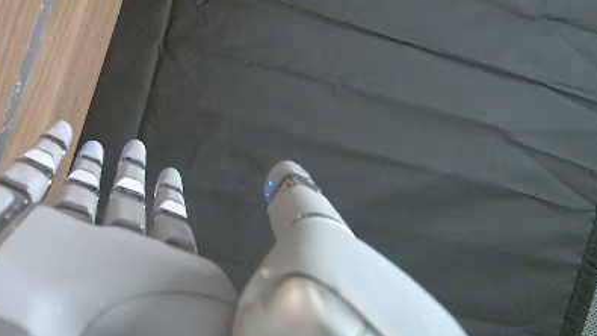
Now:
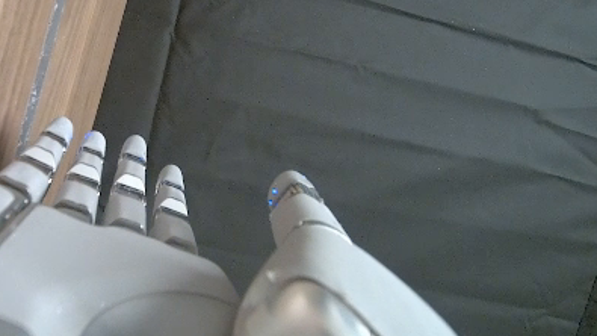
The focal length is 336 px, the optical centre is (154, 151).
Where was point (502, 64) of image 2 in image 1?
[473, 86]
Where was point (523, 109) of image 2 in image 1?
[494, 129]
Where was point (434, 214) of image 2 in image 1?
[411, 228]
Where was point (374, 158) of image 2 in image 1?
[352, 171]
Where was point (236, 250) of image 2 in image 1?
[218, 257]
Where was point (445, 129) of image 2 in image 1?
[420, 146]
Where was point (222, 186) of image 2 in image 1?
[206, 194]
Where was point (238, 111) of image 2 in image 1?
[221, 121]
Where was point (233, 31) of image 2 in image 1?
[218, 46]
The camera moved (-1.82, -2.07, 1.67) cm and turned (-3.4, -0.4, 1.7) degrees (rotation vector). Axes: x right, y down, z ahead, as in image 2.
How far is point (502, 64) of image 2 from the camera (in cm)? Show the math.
In image 1: (473, 86)
Lens distortion: small, but non-square pixels can throw off triangulation
Estimated depth ≈ 50.0 cm
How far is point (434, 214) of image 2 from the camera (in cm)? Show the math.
In image 1: (411, 228)
Lens distortion: small
Corrected for the turn = (411, 228) rotated by (3.4, 0.4, -1.7) degrees = (414, 200)
Disparity in x = 414 - 434 = -20 px
Pixels from centre = 414 - 154 = 260 px
Depth = (focal length × move right - pixels from centre × move ahead) / disparity = (336 × (-1.82) - 260 × 1.67) / (-20) = (-611.52 - 434.2) / (-20) = -1045.72 / (-20) = 52.3 cm
